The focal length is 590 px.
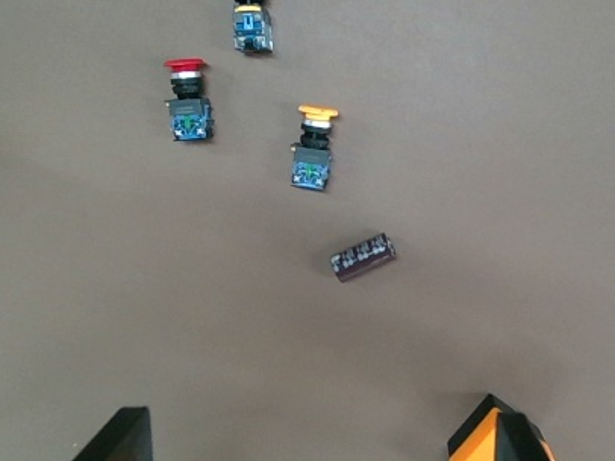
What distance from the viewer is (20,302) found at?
674 mm

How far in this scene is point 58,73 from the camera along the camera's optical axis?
2.028 ft

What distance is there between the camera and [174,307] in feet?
2.13

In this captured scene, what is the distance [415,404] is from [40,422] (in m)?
0.42

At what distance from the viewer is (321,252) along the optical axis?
2.015 ft

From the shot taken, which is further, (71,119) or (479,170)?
(71,119)

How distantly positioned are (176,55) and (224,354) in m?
0.32

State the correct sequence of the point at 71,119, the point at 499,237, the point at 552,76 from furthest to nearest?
1. the point at 71,119
2. the point at 499,237
3. the point at 552,76

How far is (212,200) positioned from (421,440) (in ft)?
1.13

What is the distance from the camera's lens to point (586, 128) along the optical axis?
551 millimetres

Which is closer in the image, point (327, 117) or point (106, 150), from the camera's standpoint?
point (327, 117)

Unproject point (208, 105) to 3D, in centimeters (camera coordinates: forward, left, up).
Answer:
(58.9, 9.7, 12.4)

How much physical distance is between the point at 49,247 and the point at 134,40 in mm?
239

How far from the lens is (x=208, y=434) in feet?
2.21

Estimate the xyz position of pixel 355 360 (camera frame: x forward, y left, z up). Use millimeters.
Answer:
(632, -52, -139)

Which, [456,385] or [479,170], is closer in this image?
[479,170]

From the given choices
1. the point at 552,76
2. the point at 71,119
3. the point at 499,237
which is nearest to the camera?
the point at 552,76

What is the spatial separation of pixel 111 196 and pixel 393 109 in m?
0.31

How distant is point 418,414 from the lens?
0.63m

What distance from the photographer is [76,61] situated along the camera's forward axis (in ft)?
2.01

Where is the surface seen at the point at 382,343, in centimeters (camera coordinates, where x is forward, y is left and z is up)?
(62.4, -8.1, -12.0)

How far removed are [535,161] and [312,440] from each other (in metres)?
0.39

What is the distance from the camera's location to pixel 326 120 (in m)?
0.56
